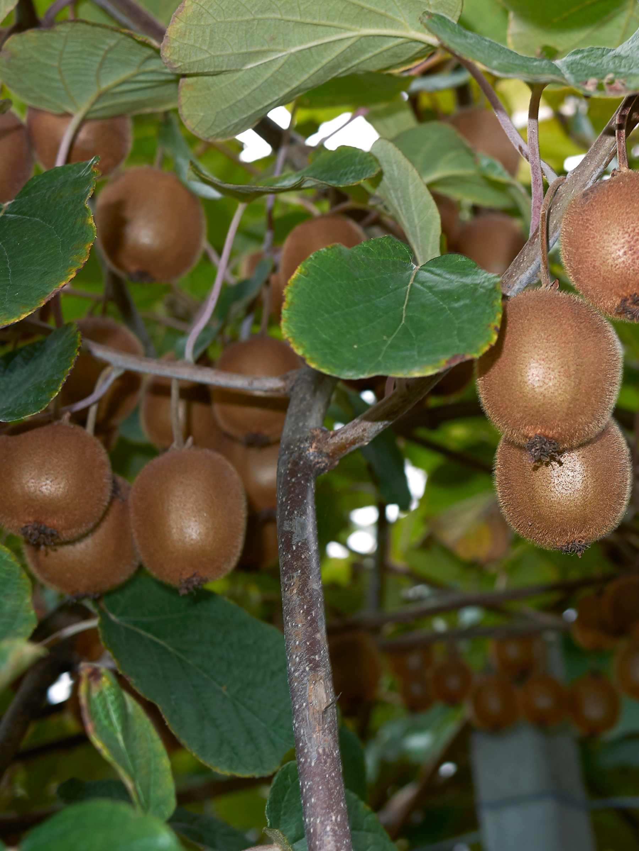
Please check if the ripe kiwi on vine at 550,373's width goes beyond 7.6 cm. No
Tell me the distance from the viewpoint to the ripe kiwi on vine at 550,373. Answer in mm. Approx. 466 mm
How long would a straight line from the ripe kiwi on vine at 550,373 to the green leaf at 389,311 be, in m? Approx. 0.064 m
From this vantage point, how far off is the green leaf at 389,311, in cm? Approx. 46.5 cm
